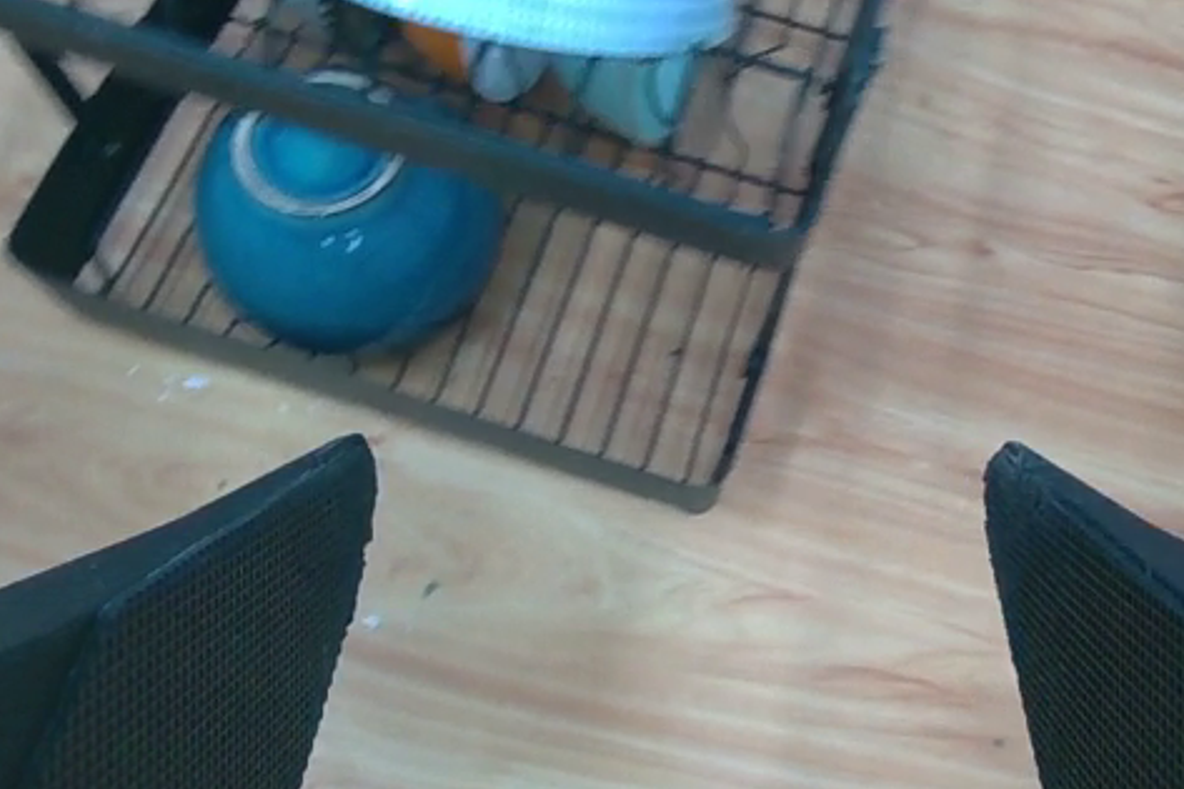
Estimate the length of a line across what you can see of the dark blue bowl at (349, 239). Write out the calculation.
Real span ≈ 11.0 cm
Edges: (196, 202), (480, 293)
Span in pixels = sqrt((480 - 196)^2 + (293 - 202)^2) = 298 px
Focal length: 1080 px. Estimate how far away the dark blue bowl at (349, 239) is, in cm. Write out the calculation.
Depth = focal length * real span / span in pixels = 1080 * 11.0 / 298 = 39.9 cm
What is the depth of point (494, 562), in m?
0.434
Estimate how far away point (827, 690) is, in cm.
43.0
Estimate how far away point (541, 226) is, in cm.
49.1
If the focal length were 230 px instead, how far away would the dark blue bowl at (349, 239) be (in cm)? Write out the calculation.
Depth = focal length * real span / span in pixels = 230 * 11.0 / 298 = 8.5 cm
